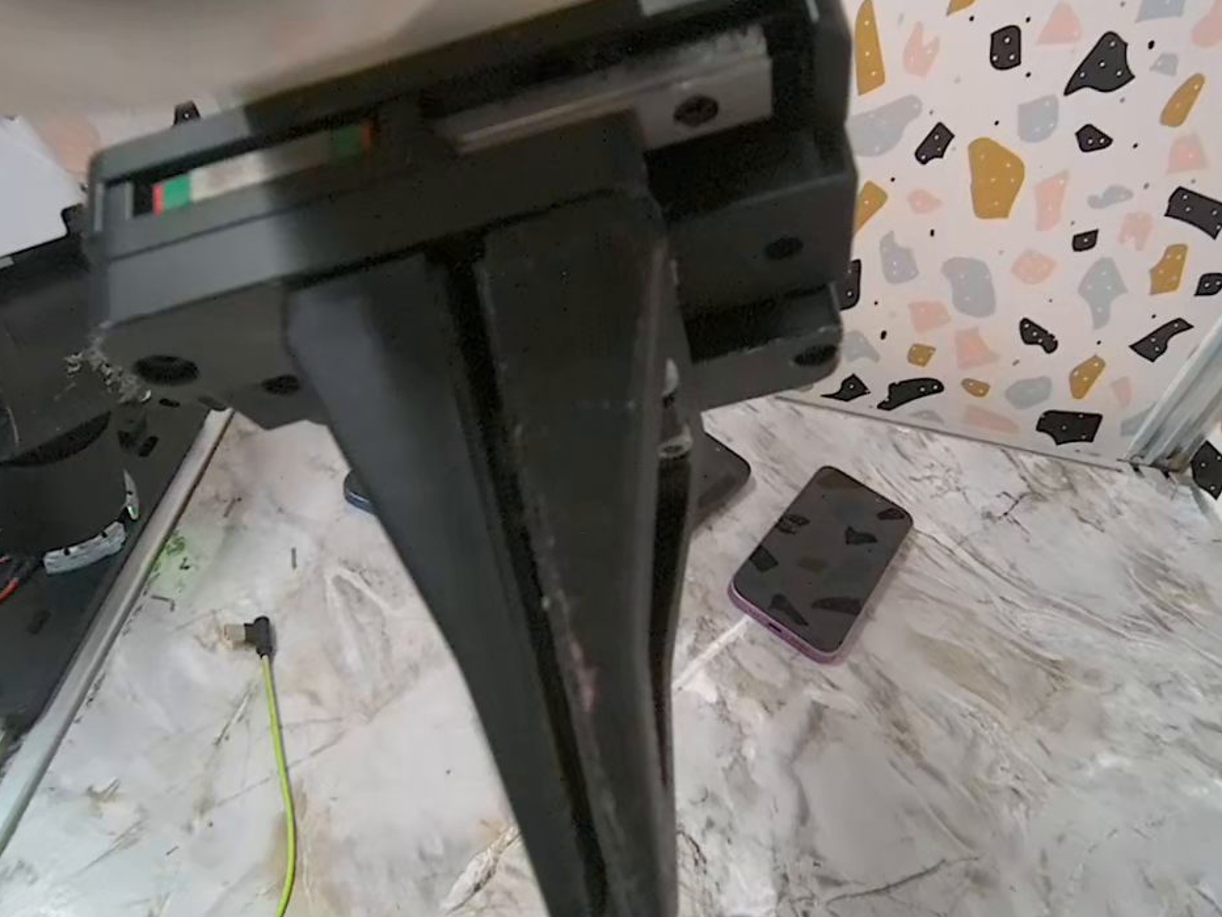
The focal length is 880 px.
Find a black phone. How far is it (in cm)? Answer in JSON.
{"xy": [816, 567], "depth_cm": 53.2}
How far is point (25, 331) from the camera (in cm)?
32.8
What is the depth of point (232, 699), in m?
0.391
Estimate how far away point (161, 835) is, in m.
0.344
